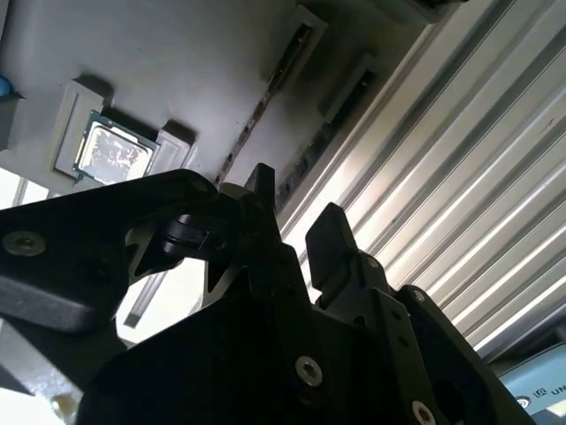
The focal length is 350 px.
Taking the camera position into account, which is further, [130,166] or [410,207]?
[410,207]

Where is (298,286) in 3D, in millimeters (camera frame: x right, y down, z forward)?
(4, 18, 83)

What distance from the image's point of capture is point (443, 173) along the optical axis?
0.22 m

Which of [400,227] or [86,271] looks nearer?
[86,271]

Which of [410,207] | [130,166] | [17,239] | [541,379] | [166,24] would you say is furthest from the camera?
[541,379]

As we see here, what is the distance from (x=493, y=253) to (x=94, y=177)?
0.26 m

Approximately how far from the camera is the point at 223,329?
0.07 meters

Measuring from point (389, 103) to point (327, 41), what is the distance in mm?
50

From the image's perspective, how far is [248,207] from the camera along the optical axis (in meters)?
0.11

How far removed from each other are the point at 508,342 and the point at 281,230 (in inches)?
8.75

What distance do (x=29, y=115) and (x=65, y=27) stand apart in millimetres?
52

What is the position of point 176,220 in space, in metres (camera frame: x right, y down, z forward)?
(-0.030, 0.003, 0.098)

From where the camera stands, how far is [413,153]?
0.21 m

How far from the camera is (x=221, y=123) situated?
0.625 ft

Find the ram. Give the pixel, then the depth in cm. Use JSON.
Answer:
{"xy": [266, 101], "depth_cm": 17.1}

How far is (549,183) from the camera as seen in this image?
0.726 ft

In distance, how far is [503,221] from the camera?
0.23 meters

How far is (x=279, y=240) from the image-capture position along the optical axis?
99mm
